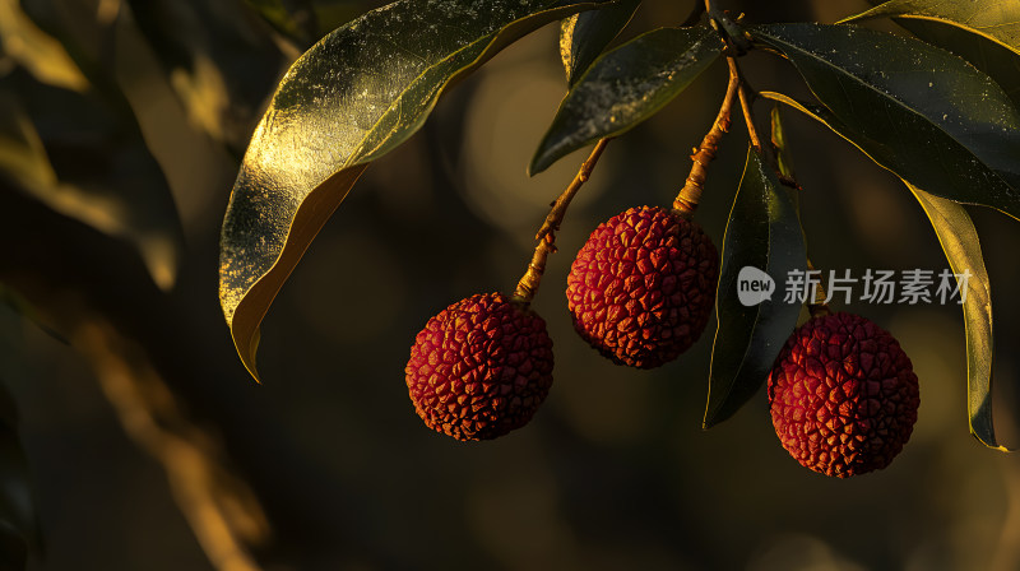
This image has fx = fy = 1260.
The segment joining the fruit stem @ (552, 227) and the red lychee fruit @ (843, 395) has a length of 7.0 cm.
Along its longest axis, the fruit stem @ (552, 227) measures 4.0 cm.
The real-world width of the fruit stem @ (552, 227) is close to 0.4 cm.
The red lychee fruit @ (843, 395) is approximately 3.4 cm in width.
